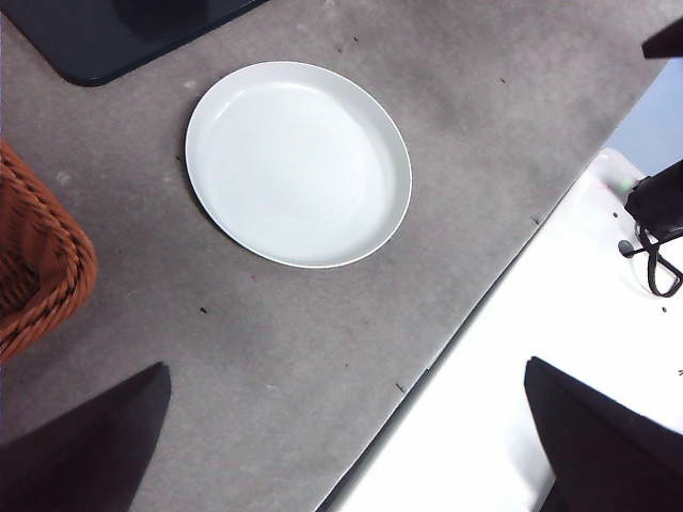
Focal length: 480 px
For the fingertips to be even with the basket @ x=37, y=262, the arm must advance 18 centimeters.
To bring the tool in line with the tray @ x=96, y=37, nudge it left.
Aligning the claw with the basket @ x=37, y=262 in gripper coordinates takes 20 centimeters to the left and 4 centimeters down.
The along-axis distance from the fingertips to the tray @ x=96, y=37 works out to 31 centimeters.
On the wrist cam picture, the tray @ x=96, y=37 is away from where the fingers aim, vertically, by 10 centimeters up.
